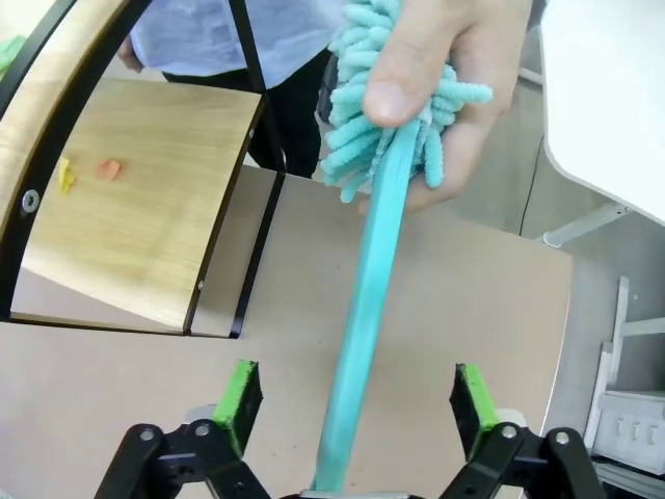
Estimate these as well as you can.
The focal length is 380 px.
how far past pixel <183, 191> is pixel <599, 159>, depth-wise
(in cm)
Around 11.8 cm
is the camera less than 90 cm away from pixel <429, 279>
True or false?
True
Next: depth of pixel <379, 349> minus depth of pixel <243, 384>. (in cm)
Around 27.4 cm
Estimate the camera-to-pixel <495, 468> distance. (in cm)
Around 7.7 cm
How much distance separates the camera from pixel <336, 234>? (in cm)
Around 43.4 cm
